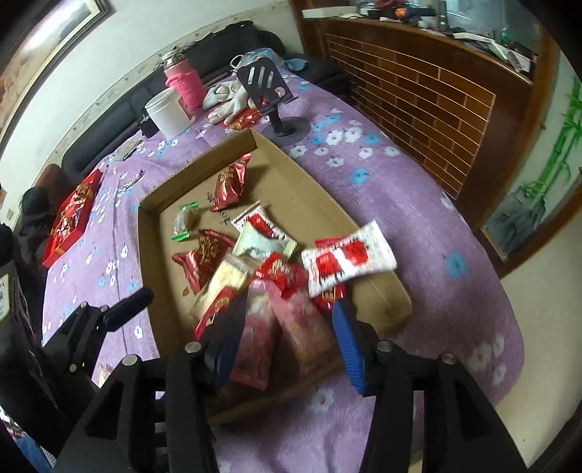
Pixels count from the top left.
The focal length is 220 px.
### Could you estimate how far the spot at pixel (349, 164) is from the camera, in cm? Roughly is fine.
26 cm

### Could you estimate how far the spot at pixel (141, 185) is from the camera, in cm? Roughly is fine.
37 cm

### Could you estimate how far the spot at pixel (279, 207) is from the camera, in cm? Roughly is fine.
25 cm

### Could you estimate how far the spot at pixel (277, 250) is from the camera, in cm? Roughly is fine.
20 cm

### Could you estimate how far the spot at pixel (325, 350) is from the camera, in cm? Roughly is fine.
16 cm

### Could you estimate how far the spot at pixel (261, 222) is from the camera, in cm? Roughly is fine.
23 cm

